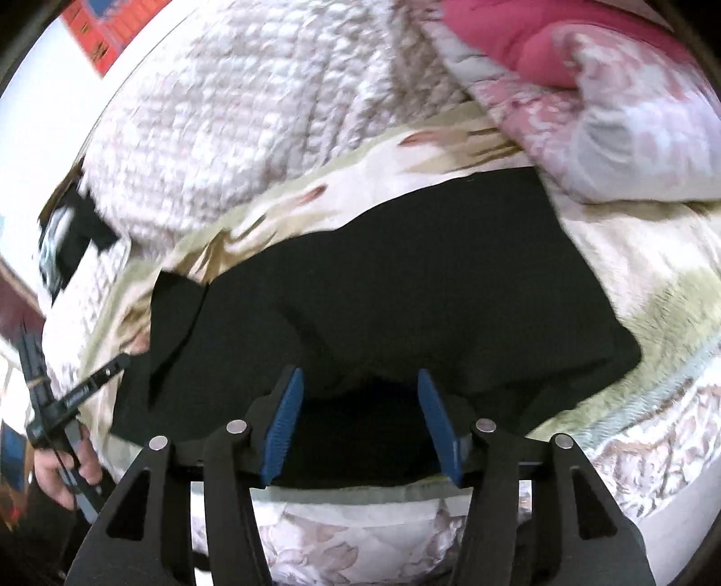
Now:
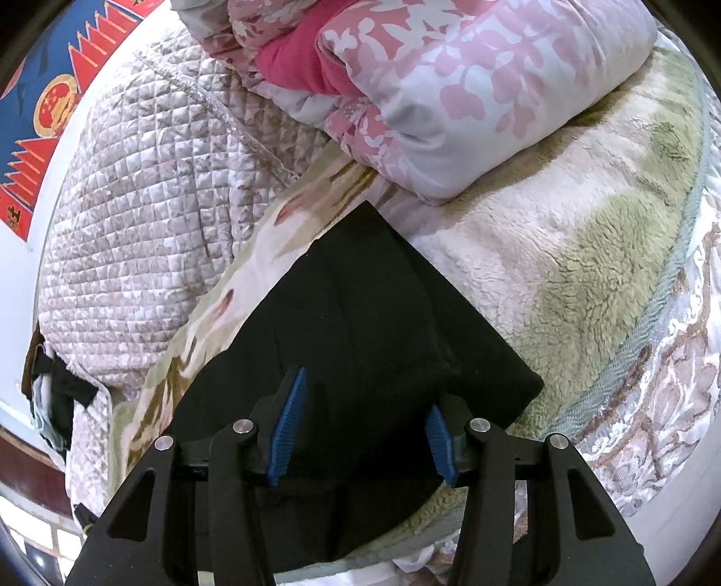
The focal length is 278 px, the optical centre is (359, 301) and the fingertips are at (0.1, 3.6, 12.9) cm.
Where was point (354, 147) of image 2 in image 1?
[510, 119]
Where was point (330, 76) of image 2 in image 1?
[530, 56]
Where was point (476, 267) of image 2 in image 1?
[610, 260]
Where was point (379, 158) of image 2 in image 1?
[541, 140]
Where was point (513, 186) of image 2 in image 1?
[642, 221]
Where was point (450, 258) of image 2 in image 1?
[588, 245]
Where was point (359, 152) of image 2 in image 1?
[516, 125]
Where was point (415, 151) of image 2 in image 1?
[596, 154]
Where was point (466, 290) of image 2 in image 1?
[598, 273]
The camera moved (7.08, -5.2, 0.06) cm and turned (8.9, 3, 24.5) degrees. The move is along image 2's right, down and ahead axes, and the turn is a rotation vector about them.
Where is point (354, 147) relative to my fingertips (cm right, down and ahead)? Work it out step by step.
In image 1: (510, 119)
Lens distortion: too large to triangulate
Depth ≈ 26.0 cm
Right of the camera ≈ -0.5 cm
Down from the camera ≈ -16.2 cm
Offset = (right, down, depth) − fingertips = (-0.5, -16.2, 26.0) − (0.1, 3.6, 12.9) = (-0.6, -19.8, 13.1) cm
Would closing now pinch that exact spot? no
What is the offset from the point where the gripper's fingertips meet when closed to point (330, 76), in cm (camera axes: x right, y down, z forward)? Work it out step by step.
In image 1: (530, 56)
Lens distortion: too large to triangulate
Depth ≈ 19.6 cm
Right of the camera ≈ -2.7 cm
Down from the camera ≈ -21.2 cm
Offset = (right, down, depth) − fingertips = (-2.7, -21.2, 19.6) − (0.1, 3.6, 12.9) = (-2.8, -24.8, 6.7) cm
Would closing now pinch that exact spot? no
